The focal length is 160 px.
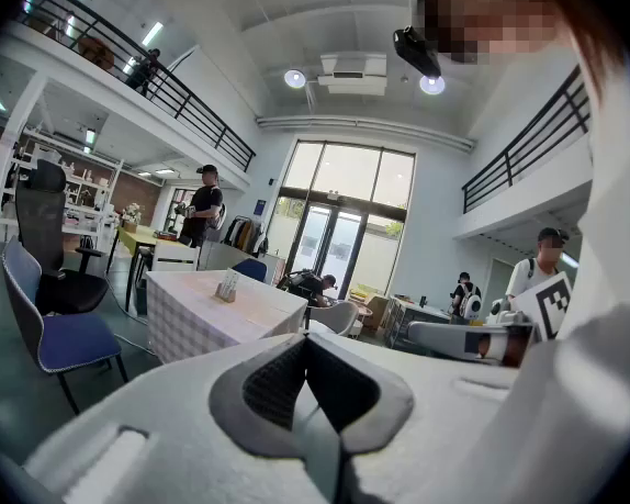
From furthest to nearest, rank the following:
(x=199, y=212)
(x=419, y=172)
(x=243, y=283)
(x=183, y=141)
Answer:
(x=419, y=172), (x=183, y=141), (x=199, y=212), (x=243, y=283)

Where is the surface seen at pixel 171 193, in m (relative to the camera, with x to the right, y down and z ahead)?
(-6.114, -2.537, 5.490)

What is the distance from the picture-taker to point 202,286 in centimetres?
76.0

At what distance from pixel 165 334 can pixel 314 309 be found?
1.113 meters

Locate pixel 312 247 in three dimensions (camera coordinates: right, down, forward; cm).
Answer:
(-7.2, -11.9, 438.7)

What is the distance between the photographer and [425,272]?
344.5cm

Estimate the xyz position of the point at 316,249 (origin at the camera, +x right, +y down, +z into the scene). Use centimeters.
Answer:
(4.4, -5.9, 434.5)

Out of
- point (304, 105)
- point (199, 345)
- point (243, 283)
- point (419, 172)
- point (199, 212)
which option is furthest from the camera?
point (304, 105)

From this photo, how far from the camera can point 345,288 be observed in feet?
13.423

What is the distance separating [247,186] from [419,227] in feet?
16.308

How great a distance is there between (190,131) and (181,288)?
375.1 cm

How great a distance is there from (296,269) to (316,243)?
2.912ft

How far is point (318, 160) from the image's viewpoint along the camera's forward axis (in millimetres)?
4564

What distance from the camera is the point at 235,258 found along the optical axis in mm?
3388

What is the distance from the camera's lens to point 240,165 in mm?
4527

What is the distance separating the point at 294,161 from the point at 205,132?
267.4cm

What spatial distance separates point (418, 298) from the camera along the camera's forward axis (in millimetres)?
3428

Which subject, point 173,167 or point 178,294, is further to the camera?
point 173,167

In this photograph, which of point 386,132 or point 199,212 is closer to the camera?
point 199,212

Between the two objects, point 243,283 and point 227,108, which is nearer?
point 243,283

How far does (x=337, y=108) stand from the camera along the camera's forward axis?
12.976ft

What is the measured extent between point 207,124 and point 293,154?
8.593 feet

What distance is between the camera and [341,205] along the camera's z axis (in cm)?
425.1
